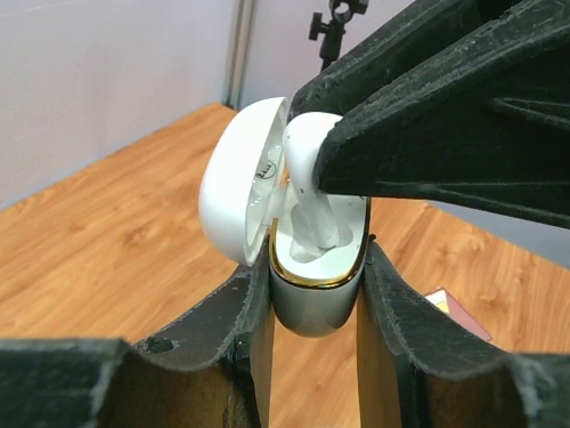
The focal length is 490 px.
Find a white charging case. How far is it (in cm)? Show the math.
Location: (249, 201)
Edge pixels: (221, 138), (355, 299)
Size in the image = sqrt((355 - 221)**2 + (299 - 138)**2) = 209 px
Physical size ~ 4.8 cm
Depth = focal length * physical size / size in the image = 490 * 4.8 / 209 = 11.3 cm
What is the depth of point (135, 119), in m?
0.763
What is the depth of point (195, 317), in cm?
8.9
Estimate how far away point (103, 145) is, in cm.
72.3
